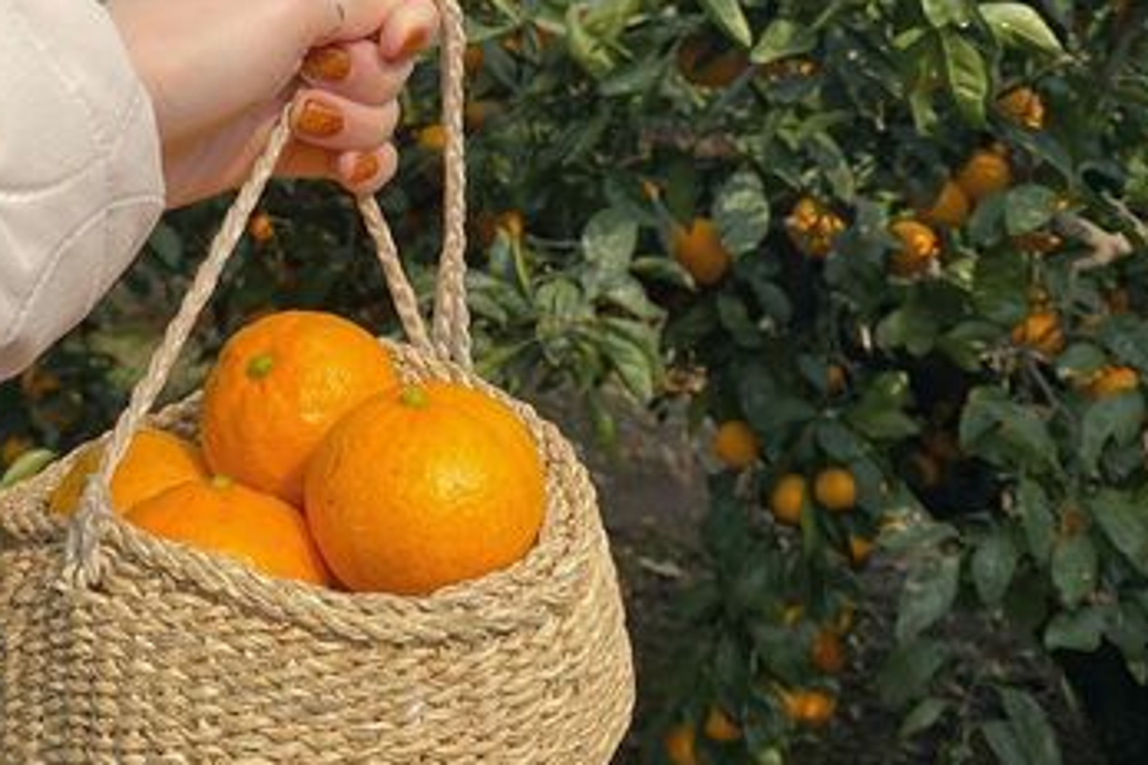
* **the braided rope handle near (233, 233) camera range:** 769 mm
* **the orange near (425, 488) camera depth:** 767 mm
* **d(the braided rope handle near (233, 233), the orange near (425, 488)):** 101 mm
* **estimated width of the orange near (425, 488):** 76 mm
